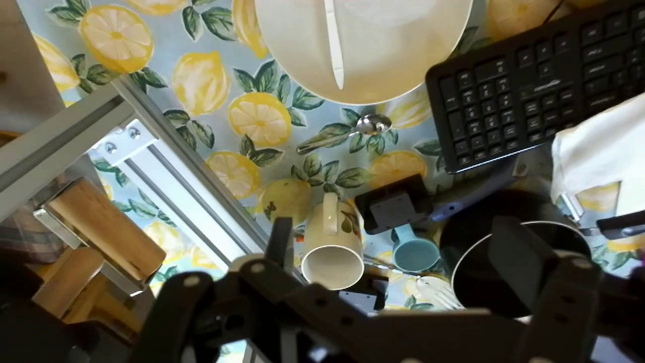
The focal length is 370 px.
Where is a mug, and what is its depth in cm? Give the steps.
Location: (332, 265)
Opposite edges: (303, 241), (361, 241)
Span in pixels = 361 − 303 = 58 px
Actual span ≈ 7.7 cm
Distance from the camera = focal length × actual span / span in pixels = 370 × 7.7 / 58 = 49.1 cm
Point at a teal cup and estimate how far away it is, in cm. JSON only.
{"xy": [415, 251], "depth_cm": 56.2}
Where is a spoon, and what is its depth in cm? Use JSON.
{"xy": [375, 124], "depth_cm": 44.7}
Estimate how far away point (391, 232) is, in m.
0.57
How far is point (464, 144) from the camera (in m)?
0.43
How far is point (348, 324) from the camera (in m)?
0.08
